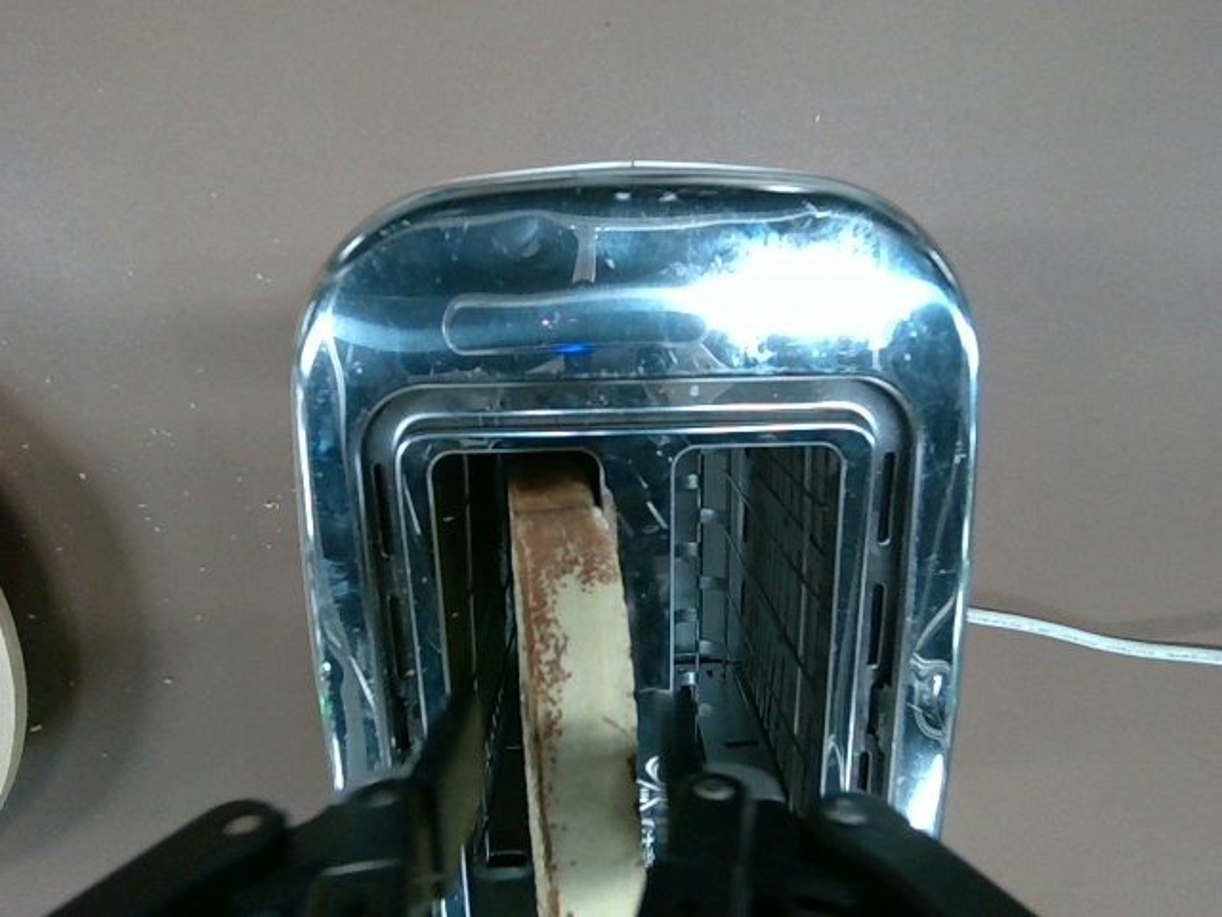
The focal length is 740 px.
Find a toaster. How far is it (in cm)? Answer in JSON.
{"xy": [739, 344], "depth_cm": 14.9}
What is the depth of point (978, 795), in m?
0.392
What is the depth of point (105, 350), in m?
0.326
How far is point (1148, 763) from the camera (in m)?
0.388
